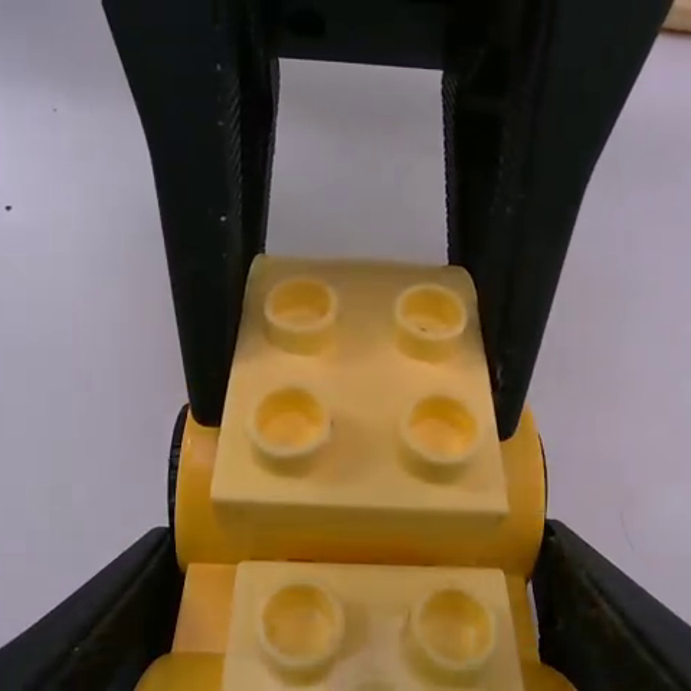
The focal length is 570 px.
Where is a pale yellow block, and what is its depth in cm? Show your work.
Location: (314, 626)
Edges: (231, 626), (511, 626)
Apparent size = 511 - 231 = 280 px
Actual size: about 3.0 cm
Depth = focal length * actual size / apparent size = 570 * 3.0 / 280 = 6.1 cm
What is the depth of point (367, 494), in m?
0.06
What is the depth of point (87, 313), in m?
0.14
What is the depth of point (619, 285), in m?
0.17
